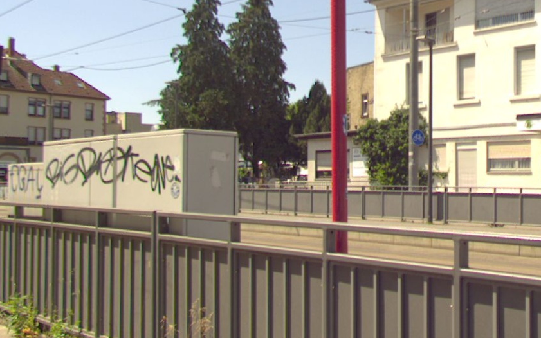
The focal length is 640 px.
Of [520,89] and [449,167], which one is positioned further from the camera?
[449,167]

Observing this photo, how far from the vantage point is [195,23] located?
49.7m

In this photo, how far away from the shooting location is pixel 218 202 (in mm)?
3892

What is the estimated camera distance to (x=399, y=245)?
13191 mm

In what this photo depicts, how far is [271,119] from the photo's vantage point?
5111 centimetres

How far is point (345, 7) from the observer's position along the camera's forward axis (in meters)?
3.06

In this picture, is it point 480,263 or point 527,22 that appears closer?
point 480,263

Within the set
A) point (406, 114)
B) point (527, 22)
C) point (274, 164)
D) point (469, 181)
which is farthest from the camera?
point (274, 164)

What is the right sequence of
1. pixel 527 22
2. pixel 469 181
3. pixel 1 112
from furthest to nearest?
pixel 1 112 > pixel 469 181 > pixel 527 22

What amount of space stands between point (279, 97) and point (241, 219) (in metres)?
47.5

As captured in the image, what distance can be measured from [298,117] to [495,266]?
40.6 m

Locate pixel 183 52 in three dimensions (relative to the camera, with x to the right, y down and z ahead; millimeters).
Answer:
(-6285, -8502, 49798)

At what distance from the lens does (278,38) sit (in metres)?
51.9

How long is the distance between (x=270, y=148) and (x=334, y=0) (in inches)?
1876

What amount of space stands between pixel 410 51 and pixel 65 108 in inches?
2493

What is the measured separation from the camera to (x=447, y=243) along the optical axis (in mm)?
12272

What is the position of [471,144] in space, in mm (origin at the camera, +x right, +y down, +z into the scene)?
(8930, -1029, 27503)

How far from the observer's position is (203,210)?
383 centimetres

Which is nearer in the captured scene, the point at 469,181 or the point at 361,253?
the point at 361,253

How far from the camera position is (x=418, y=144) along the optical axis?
79.5ft

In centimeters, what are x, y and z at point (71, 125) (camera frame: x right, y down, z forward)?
(-2398, -521, 8492)

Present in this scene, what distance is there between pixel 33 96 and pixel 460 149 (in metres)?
65.3

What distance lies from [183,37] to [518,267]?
42320 millimetres
